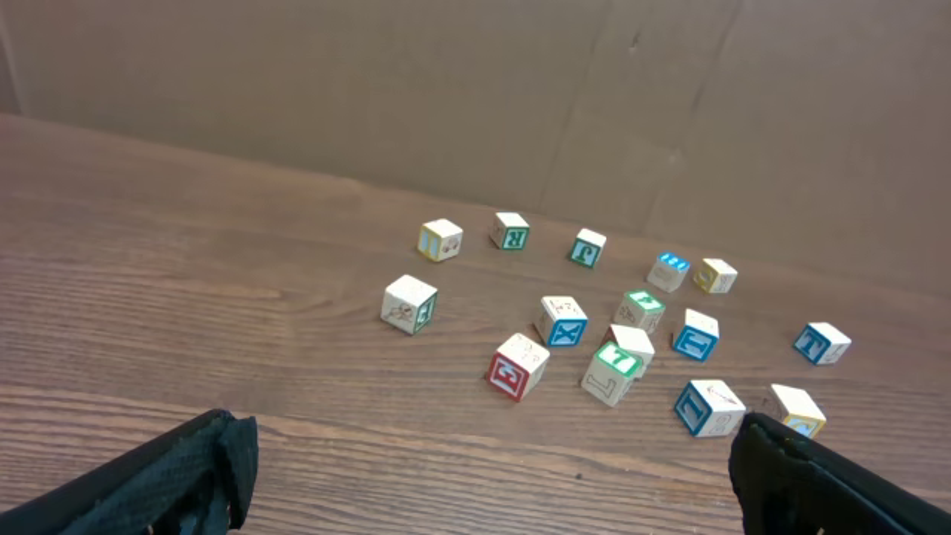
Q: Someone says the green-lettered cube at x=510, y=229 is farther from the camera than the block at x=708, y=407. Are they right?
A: yes
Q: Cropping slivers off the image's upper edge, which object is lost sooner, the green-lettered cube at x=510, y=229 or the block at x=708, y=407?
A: the green-lettered cube
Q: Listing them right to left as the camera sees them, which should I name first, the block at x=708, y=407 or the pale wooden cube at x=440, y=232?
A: the block
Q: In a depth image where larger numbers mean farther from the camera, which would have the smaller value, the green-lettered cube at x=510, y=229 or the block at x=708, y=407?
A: the block
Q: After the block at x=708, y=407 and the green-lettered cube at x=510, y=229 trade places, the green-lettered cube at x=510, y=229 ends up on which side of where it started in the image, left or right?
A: right
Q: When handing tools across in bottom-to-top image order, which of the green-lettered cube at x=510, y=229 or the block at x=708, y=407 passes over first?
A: the block
